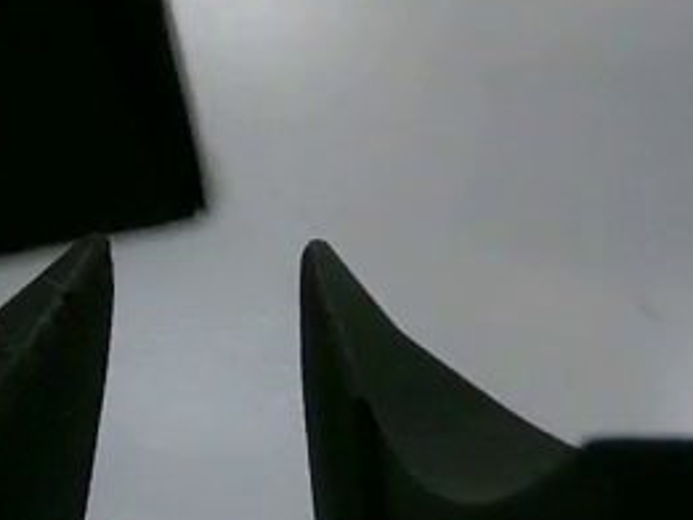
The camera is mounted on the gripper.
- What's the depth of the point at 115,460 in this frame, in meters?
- 0.486 m
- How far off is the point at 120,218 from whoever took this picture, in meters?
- 0.447 m
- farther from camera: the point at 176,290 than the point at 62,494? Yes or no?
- yes
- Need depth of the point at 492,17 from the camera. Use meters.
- 0.413 m
